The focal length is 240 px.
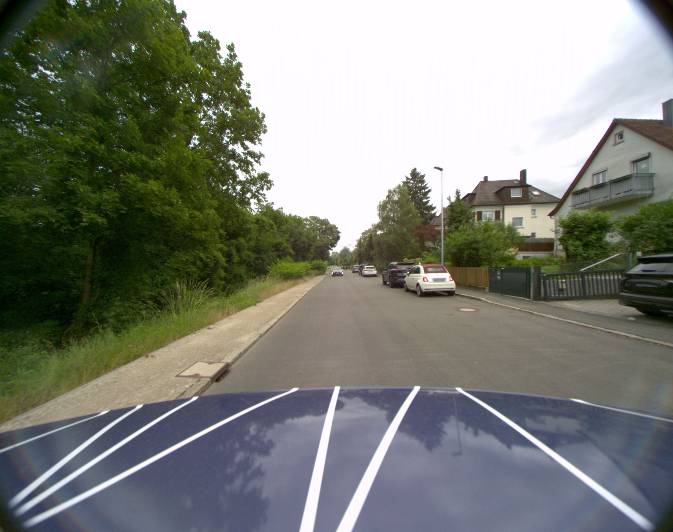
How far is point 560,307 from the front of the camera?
7.95 metres

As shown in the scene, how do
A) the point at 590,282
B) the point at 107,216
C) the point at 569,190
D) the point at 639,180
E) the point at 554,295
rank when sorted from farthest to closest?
the point at 569,190, the point at 639,180, the point at 590,282, the point at 554,295, the point at 107,216

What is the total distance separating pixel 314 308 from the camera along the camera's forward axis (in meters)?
9.49

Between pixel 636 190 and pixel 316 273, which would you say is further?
pixel 316 273

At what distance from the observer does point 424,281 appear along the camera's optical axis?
10.6 metres

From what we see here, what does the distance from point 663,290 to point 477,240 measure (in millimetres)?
7025

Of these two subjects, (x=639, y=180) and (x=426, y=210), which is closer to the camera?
(x=639, y=180)

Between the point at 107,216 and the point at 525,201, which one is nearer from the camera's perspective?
the point at 107,216

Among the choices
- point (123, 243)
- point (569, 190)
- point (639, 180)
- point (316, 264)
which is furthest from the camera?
point (316, 264)

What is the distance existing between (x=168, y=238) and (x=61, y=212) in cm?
313

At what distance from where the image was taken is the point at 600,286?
8.13m

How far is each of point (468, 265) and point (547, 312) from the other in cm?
630

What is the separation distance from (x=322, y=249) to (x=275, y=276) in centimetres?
5482

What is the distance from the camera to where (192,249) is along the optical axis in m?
9.08

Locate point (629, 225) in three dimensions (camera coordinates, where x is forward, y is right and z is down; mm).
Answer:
(10709, 13221, -1967)

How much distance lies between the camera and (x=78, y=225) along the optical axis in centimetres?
571

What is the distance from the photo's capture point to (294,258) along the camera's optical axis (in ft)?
114

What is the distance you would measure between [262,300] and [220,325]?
4.12 metres

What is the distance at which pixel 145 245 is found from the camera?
7.77 m

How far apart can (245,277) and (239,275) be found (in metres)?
2.56

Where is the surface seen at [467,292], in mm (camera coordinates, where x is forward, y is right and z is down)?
(12112, 6633, 1223)

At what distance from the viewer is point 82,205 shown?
5307mm

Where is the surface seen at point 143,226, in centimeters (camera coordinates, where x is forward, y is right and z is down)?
(836, -686, -148)
